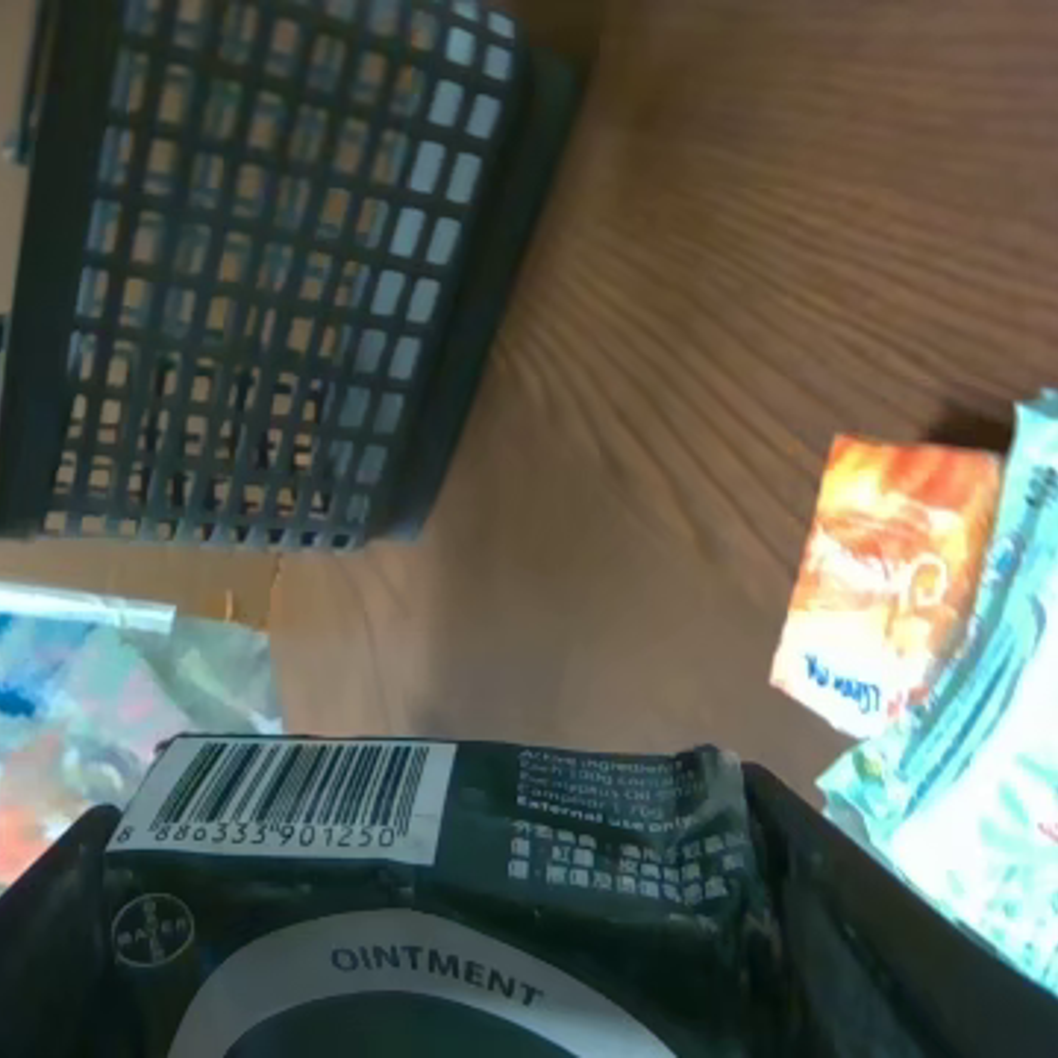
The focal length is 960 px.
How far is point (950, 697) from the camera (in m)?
0.201
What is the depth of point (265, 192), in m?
0.500
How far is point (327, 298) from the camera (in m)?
0.539
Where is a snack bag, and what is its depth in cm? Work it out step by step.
Pixel: (912, 495)
Edges: (846, 730), (923, 443)
Apparent size = √((923 − 846)² + (730 − 443)²) = 297 px
Real size ≈ 7.4 cm
Distance from the camera = focal length × real size ÷ apparent size = 960 × 7.4 ÷ 297 = 23.9 cm
